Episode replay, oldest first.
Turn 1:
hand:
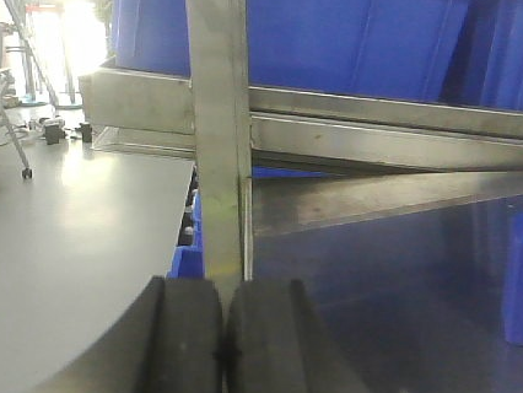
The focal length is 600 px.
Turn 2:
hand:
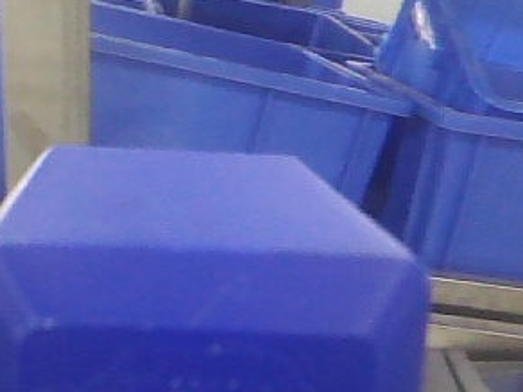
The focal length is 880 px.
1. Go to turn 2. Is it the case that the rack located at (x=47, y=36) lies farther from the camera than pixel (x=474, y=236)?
Nope.
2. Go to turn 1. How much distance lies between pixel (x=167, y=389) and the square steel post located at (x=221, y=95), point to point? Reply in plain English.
The estimated distance from the square steel post located at (x=221, y=95) to pixel (x=167, y=389) is 0.600 m.
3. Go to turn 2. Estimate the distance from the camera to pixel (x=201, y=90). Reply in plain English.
Along the camera's viewing axis, pixel (x=201, y=90) is 0.806 m out.
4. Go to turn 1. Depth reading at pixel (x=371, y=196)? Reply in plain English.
Along the camera's viewing axis, pixel (x=371, y=196) is 0.673 m out.
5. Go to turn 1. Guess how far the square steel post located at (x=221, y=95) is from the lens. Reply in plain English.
The camera sees the square steel post located at (x=221, y=95) at a depth of 0.667 m.
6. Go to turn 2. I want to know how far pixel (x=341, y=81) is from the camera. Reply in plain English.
Seen from the camera, pixel (x=341, y=81) lies at a depth of 0.944 m.
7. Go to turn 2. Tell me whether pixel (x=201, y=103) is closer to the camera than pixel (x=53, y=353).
Nope.
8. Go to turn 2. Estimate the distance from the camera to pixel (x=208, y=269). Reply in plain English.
The estimated depth of pixel (x=208, y=269) from the camera is 0.081 m.
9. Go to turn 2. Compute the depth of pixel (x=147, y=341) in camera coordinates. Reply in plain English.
The distance between the camera and pixel (x=147, y=341) comes out to 0.075 m.
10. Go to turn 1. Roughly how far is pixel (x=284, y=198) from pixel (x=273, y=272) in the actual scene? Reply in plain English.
Measured in 3D, the distance from pixel (x=284, y=198) to pixel (x=273, y=272) is 0.198 m.
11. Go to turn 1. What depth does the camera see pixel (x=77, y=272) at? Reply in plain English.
The photo places pixel (x=77, y=272) at a depth of 2.023 m.
